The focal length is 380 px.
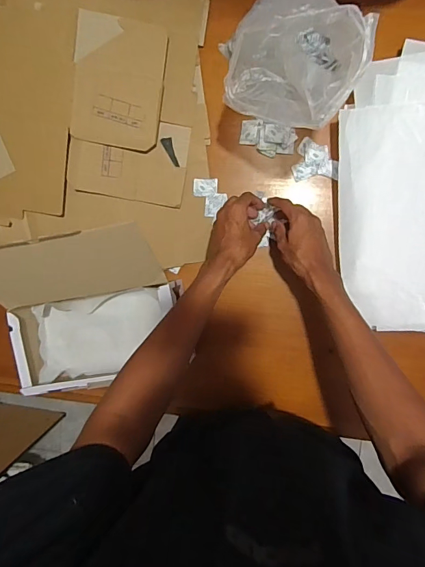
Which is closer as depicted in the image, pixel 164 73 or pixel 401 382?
pixel 401 382

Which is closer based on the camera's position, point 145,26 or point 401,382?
point 401,382

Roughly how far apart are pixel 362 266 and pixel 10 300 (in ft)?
1.906

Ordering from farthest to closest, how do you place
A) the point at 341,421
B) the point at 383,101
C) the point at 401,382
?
1. the point at 341,421
2. the point at 383,101
3. the point at 401,382

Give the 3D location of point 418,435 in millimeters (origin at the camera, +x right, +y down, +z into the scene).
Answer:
(217, 160, 403)

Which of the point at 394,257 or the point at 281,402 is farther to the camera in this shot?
the point at 281,402

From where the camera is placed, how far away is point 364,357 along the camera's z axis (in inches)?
17.89

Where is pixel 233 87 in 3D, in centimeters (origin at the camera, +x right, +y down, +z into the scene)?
(2.7, -25.1, 48.8)

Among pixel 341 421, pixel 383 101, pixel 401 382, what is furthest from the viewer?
pixel 341 421

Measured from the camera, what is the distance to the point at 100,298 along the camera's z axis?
2.286 ft

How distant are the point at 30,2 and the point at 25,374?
0.574 metres

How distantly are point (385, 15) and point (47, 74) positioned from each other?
1.728ft

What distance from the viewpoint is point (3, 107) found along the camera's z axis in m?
0.596

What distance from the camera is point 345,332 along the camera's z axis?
47.6 centimetres

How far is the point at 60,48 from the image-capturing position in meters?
0.574

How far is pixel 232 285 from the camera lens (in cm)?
66.2

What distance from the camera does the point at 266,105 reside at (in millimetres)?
456

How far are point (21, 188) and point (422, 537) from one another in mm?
666

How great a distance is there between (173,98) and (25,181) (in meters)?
0.277

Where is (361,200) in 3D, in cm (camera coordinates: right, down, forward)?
(23.8, -13.2, 60.9)

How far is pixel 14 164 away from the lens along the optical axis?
610mm

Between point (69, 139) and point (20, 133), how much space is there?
79mm

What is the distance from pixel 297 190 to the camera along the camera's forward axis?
64.7 cm
